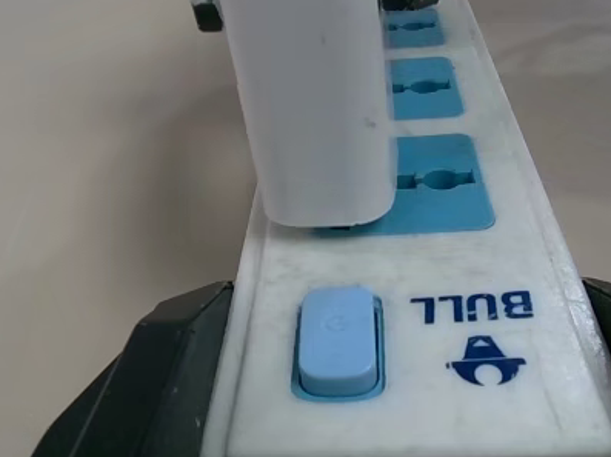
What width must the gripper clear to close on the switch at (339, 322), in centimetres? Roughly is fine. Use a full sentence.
The span of the switch at (339, 322) from edge to edge is 1 centimetre.
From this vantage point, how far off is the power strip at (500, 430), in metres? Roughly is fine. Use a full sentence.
The distance from the camera to the power strip at (500, 430) is 0.08 metres.
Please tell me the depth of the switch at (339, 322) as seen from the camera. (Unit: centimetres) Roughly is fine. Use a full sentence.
In this image, the depth of the switch at (339, 322) is roughly 9 centimetres.
